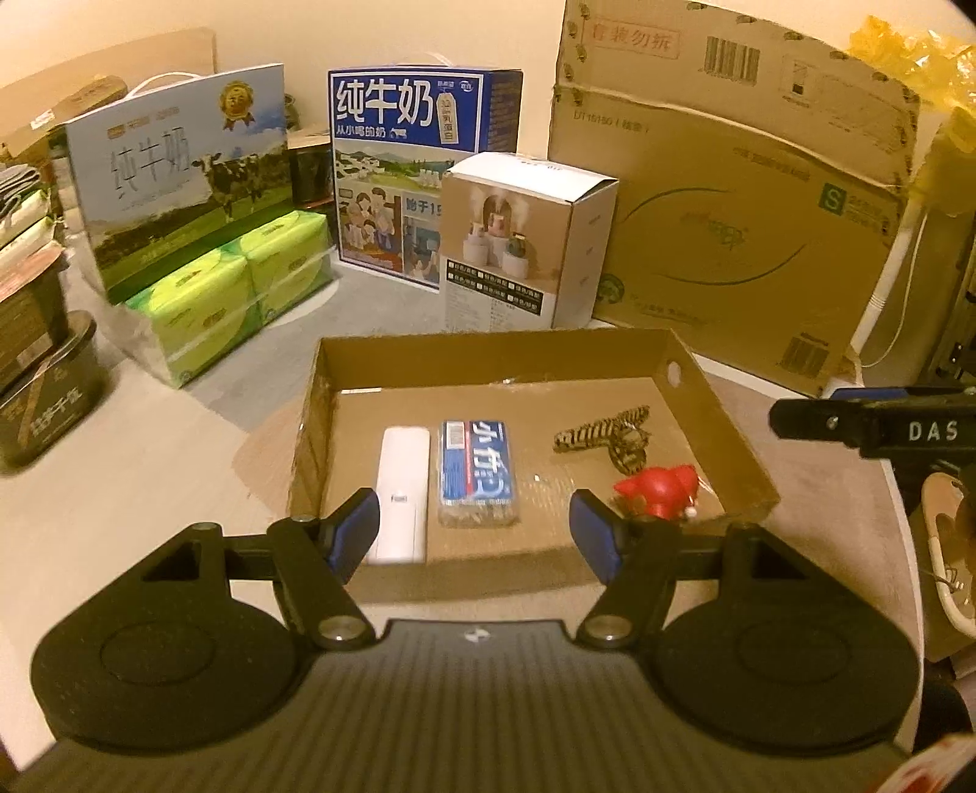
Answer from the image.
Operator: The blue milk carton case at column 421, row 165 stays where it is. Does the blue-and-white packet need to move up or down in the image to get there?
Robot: up
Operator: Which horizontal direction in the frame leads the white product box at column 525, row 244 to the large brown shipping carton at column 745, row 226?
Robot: right
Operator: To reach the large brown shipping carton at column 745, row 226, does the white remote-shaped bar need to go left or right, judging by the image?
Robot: right
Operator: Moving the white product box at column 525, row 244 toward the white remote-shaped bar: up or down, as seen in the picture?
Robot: down
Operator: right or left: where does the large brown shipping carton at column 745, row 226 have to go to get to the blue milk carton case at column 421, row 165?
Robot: left
